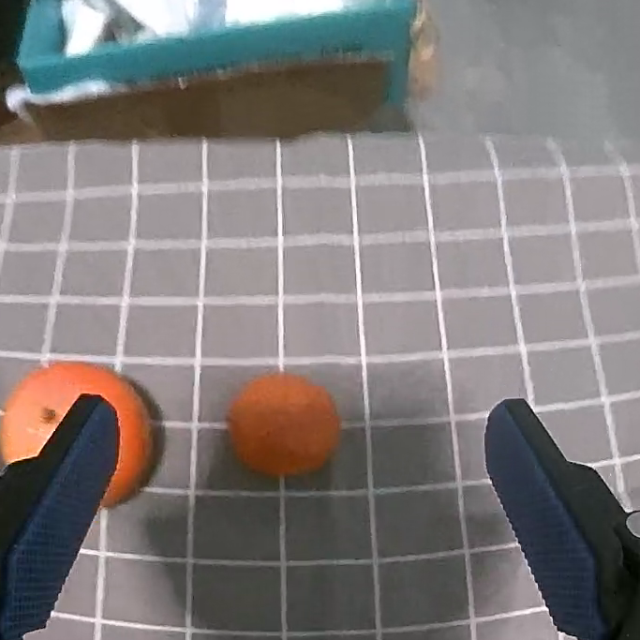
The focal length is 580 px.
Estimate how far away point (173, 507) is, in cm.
23.8
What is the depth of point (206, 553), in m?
0.23
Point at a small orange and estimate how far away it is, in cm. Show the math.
Position in the image: (280, 419)
Edges: (229, 435), (337, 413)
Size in the image = sqrt((337 - 229)**2 + (435 - 413)**2) = 110 px
Actual size ~ 4.5 cm
Distance = focal length * actual size / size in the image = 580 * 4.5 / 110 = 23.7 cm
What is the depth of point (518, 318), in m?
0.28
